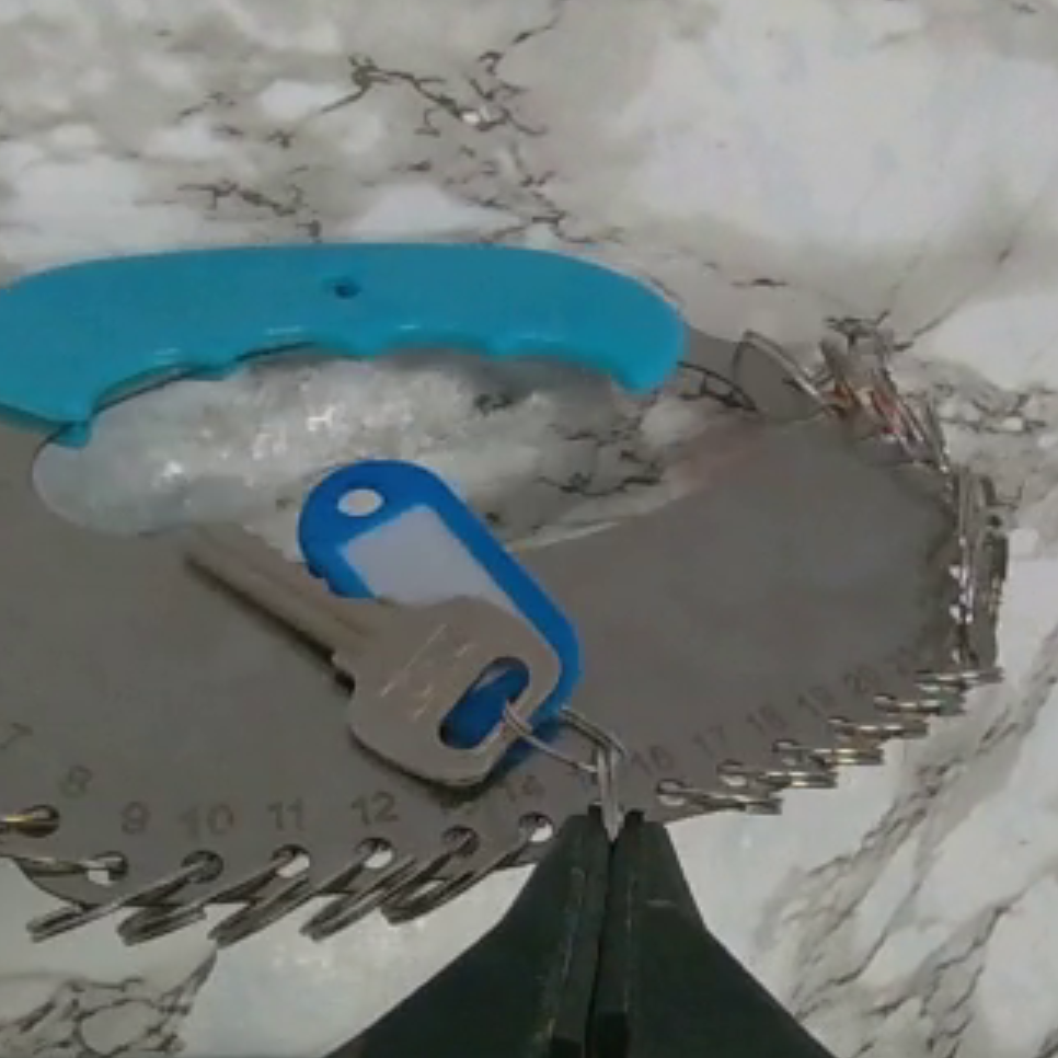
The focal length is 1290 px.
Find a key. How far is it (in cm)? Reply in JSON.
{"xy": [412, 662], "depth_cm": 17.5}
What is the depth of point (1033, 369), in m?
0.314
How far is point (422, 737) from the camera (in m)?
0.170
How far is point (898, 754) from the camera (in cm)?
30.6
